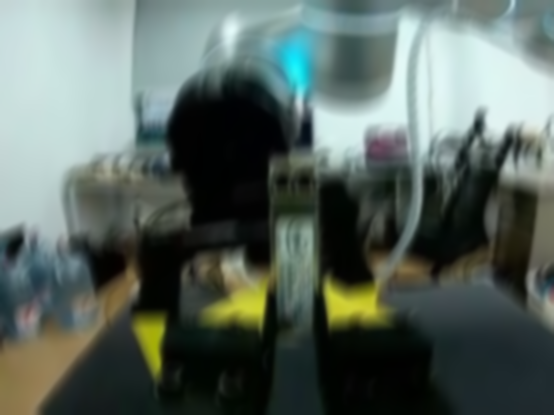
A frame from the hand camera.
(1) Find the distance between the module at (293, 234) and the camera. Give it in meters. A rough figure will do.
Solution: 0.11
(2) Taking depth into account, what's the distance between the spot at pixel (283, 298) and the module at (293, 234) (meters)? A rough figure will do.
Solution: 0.02
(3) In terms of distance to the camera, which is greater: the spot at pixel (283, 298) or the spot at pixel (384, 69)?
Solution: spot at pixel (384, 69)
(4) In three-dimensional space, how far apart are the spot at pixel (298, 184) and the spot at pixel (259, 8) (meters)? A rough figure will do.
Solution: 3.13
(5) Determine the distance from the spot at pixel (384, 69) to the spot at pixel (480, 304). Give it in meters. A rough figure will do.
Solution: 0.44
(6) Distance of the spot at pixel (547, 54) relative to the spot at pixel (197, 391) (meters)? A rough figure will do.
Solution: 0.58
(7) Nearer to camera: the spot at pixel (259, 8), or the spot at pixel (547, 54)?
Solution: spot at pixel (547, 54)
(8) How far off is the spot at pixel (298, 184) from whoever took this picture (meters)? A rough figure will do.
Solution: 0.11
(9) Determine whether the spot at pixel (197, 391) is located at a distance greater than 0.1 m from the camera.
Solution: No.
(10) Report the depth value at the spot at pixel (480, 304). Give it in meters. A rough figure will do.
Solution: 0.50
